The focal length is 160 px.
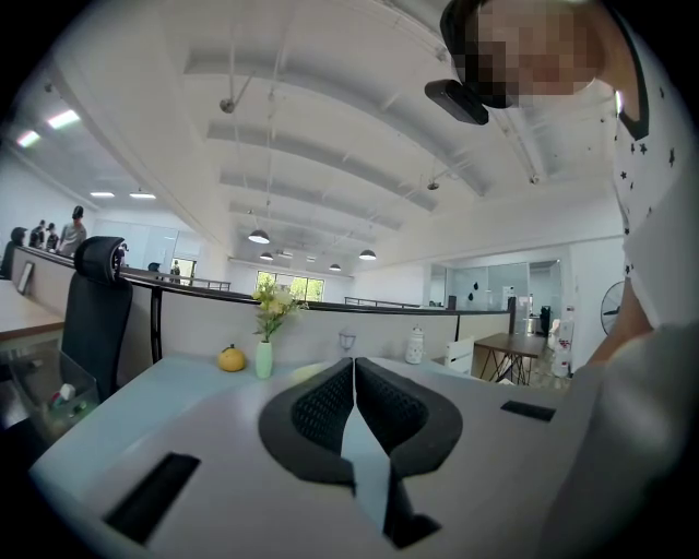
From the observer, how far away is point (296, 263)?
5460 millimetres

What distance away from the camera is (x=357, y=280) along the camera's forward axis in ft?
19.241

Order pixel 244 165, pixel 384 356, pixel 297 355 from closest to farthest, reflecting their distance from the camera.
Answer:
pixel 297 355
pixel 384 356
pixel 244 165

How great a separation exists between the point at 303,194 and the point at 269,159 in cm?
130.8

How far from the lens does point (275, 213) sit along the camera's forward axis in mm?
4590

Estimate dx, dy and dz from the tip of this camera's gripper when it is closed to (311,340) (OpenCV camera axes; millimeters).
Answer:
(-177, 215, 556)

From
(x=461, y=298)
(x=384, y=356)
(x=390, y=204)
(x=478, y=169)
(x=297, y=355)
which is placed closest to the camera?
(x=297, y=355)

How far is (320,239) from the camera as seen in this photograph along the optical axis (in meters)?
5.723

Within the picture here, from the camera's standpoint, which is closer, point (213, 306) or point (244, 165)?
point (213, 306)

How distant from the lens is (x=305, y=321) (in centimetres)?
66.1

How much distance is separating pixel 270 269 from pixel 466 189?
18.831 ft

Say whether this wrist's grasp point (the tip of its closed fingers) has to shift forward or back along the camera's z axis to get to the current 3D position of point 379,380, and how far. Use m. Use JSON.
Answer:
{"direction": "back", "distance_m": 0.031}

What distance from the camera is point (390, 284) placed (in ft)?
17.733

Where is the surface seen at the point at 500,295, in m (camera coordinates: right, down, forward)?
(4.074, 0.493, 3.583)

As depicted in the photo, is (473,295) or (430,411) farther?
(473,295)

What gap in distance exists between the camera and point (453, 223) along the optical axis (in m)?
3.683

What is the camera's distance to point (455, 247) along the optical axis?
358.9 cm

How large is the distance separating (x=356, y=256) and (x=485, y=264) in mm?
4276

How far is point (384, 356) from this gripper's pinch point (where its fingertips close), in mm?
823

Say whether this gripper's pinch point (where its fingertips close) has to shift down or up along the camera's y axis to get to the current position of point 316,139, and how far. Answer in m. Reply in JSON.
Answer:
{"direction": "up", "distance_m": 2.529}

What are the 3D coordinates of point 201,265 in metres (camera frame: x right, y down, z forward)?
(-4.061, -0.312, 3.553)

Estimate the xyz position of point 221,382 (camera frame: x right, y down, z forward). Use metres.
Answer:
(-0.390, 0.317, 0.367)

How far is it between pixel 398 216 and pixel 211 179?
5.044 m

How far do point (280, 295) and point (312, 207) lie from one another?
4.457 meters

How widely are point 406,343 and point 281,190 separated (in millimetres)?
4335

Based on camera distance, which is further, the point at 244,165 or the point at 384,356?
the point at 244,165

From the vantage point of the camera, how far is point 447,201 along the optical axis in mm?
3655
